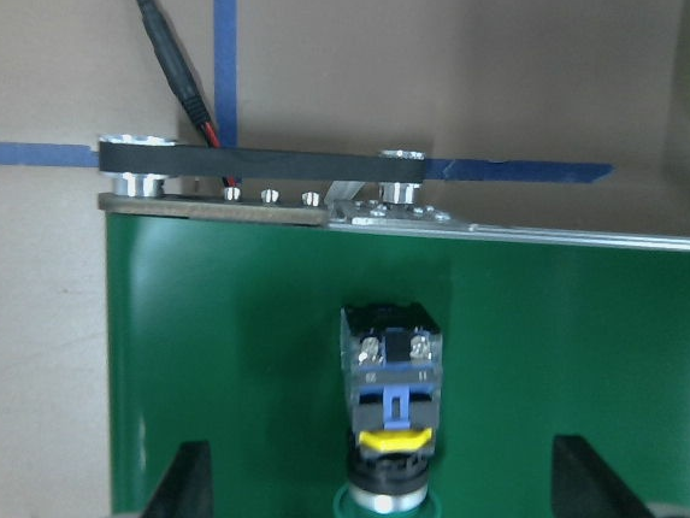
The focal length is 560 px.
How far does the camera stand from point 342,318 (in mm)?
204

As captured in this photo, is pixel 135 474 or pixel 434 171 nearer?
pixel 135 474

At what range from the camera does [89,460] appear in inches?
11.29

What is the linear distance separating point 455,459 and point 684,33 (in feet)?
0.731

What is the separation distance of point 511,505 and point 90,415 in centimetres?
20.4

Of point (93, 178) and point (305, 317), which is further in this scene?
point (93, 178)

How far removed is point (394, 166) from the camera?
0.730ft

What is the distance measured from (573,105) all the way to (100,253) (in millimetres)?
236

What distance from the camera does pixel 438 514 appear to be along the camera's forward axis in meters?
0.220

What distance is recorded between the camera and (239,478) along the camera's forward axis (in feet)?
0.709

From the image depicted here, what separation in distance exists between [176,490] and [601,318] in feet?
0.552

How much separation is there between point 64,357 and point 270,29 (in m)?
0.186

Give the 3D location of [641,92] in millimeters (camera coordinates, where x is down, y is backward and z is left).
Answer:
(-80, -268, -142)

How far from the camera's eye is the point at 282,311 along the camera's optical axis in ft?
0.668

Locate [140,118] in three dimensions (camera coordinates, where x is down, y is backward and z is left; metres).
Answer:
(-0.064, -0.252, 0.093)

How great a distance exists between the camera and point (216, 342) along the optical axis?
204 mm

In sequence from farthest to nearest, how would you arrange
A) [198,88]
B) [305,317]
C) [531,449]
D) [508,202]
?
[508,202]
[198,88]
[531,449]
[305,317]

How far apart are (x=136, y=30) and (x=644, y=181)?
0.251m

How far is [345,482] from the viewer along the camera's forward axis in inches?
8.66

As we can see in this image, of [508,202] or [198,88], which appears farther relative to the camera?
[508,202]

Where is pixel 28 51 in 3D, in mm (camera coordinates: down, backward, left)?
(-92, -242, 140)

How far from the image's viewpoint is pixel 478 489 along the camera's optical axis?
227 millimetres

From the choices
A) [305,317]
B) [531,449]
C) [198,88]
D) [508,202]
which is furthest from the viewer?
[508,202]
